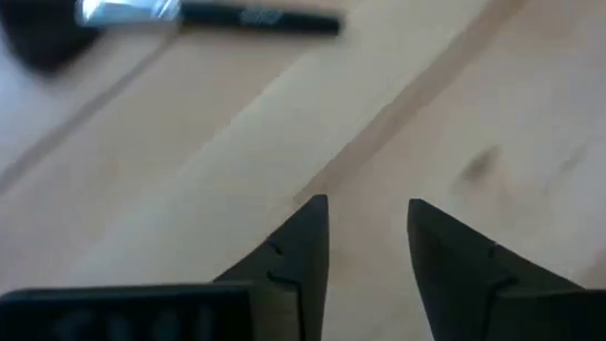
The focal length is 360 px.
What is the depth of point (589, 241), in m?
0.15
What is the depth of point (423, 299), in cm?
9.2
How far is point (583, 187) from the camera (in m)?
0.15
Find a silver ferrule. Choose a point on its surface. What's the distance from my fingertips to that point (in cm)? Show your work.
Where the fingertips would meet: at (374, 213), depth ~ 11.0 cm
Silver ferrule: at (113, 3), depth ~ 15.4 cm
Forward = object depth - fingertip depth = 15.4 - 11.0 = 4.4 cm
Right of the fingertips ~ -10.9 cm
Down from the fingertips ~ -8.2 cm
Distance = sqrt(forward**2 + right**2 + down**2) = sqrt(4.4**2 + (-10.9)**2 + (-8.2)**2) = 14.3 cm
